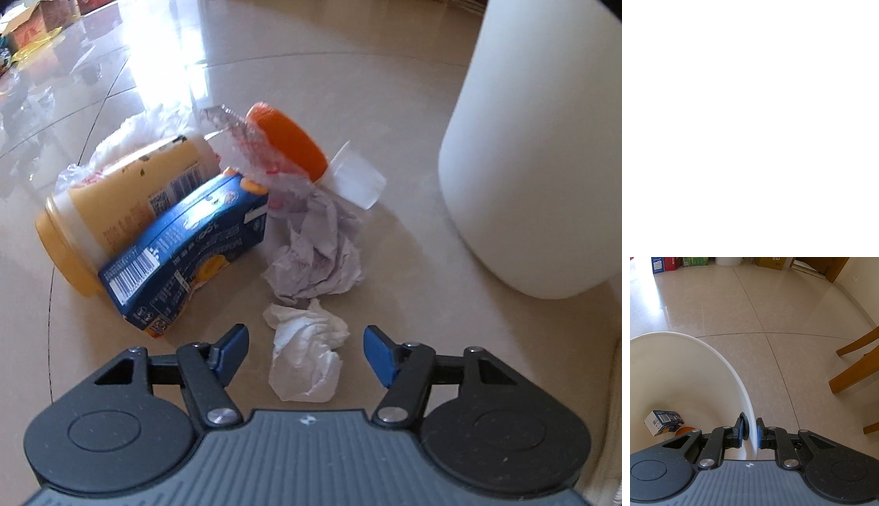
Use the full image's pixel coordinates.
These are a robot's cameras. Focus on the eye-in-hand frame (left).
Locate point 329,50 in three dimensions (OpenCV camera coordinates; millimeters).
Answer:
(32, -343, 380)

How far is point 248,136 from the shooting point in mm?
184

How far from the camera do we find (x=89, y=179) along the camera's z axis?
149 mm

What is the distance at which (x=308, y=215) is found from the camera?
0.646 ft

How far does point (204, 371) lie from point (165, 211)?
0.410 ft

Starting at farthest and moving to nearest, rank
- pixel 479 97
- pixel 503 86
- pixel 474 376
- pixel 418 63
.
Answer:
pixel 418 63
pixel 479 97
pixel 503 86
pixel 474 376

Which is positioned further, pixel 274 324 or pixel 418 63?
pixel 418 63

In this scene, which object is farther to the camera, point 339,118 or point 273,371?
point 339,118

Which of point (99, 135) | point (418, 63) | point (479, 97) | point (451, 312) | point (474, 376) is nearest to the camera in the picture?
point (474, 376)

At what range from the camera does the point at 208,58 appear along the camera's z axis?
35.5 centimetres

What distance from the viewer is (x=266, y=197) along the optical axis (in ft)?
0.605

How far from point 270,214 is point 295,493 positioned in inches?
7.02

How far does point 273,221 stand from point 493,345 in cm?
20.2

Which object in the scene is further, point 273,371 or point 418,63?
point 418,63

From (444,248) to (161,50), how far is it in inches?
22.77

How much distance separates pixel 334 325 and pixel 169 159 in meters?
0.161

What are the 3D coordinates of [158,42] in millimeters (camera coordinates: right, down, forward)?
(-322, -463, 415)

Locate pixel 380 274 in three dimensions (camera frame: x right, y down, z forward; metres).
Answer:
(0.052, 0.010, 0.211)

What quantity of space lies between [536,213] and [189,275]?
231 mm

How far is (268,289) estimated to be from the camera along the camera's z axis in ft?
0.652

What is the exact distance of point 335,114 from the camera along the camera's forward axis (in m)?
0.291

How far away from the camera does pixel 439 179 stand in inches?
10.29

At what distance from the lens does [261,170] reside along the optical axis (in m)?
0.186
